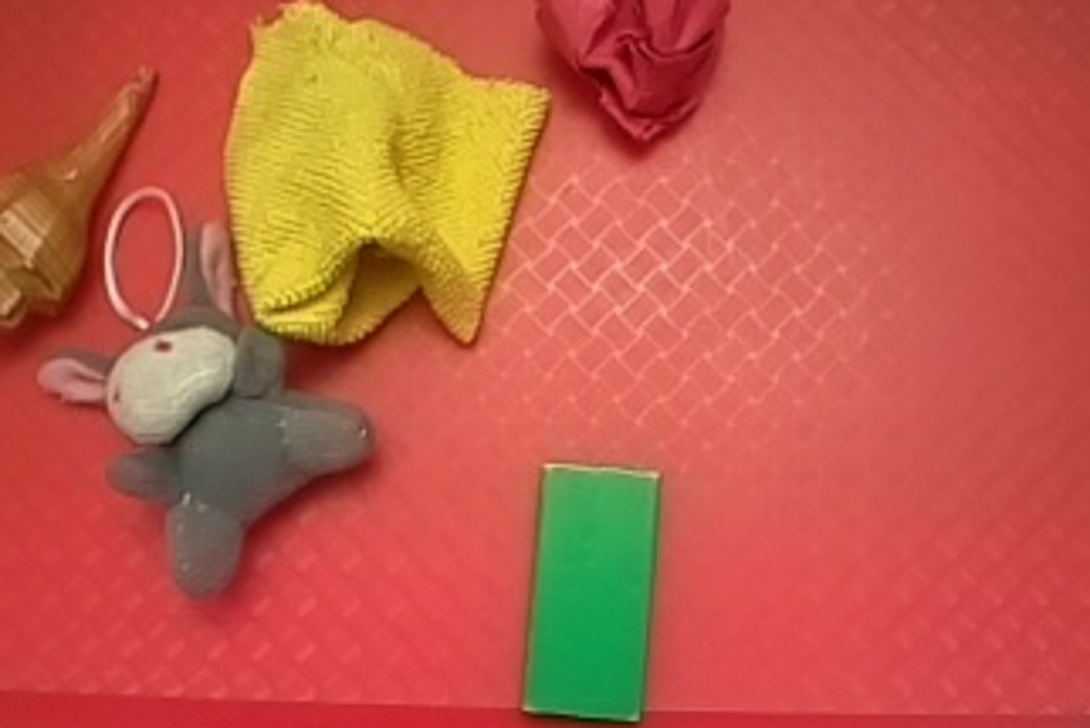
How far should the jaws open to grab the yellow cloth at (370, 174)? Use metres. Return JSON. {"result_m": 0.07}
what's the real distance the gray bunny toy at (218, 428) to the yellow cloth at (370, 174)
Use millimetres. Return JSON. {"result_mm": 70}
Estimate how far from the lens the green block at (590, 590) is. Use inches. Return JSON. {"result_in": 11}
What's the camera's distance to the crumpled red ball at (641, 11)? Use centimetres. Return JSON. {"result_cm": 27}
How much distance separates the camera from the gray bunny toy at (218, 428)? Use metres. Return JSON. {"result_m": 0.27}
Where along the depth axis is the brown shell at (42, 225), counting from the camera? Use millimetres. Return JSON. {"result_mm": 280}
